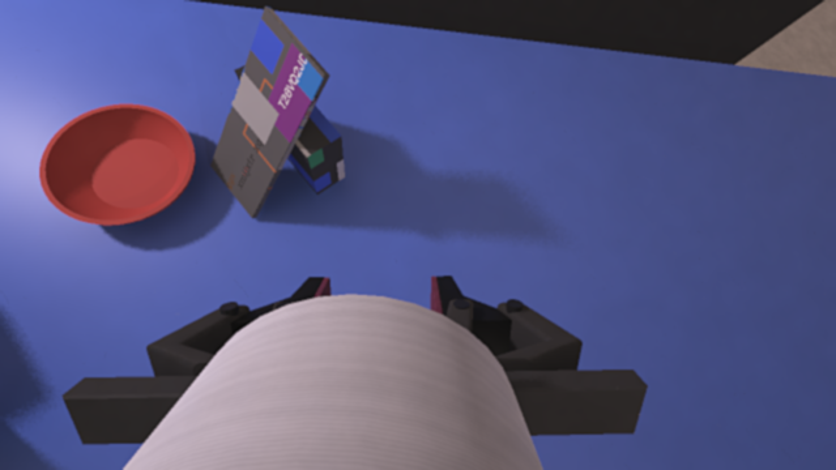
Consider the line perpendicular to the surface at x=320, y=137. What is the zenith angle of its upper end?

1 degree

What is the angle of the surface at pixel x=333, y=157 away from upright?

0 degrees

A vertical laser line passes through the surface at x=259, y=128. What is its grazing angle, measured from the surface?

37 degrees

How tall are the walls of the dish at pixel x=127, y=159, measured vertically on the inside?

2.1 cm

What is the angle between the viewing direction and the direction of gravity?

19 degrees

